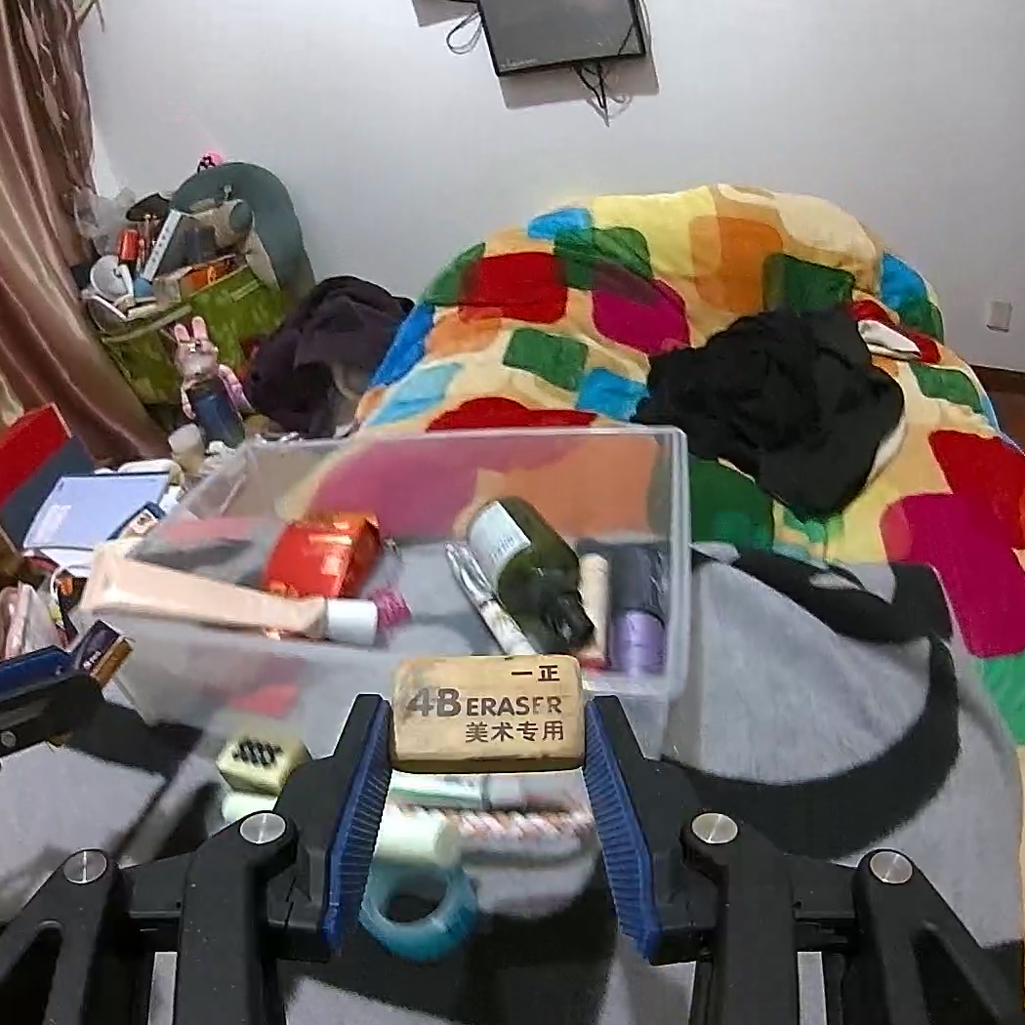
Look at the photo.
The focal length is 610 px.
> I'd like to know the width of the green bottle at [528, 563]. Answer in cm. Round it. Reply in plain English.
The true width of the green bottle at [528, 563] is 4 centimeters.
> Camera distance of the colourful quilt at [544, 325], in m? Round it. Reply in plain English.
The colourful quilt at [544, 325] sits 0.75 meters from the camera.
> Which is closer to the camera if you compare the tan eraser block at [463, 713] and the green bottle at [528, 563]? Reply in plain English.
Of the tan eraser block at [463, 713] and the green bottle at [528, 563], the lower depth value goes to the tan eraser block.
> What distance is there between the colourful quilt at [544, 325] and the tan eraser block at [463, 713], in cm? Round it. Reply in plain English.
The distance from the colourful quilt at [544, 325] to the tan eraser block at [463, 713] is 72 centimeters.
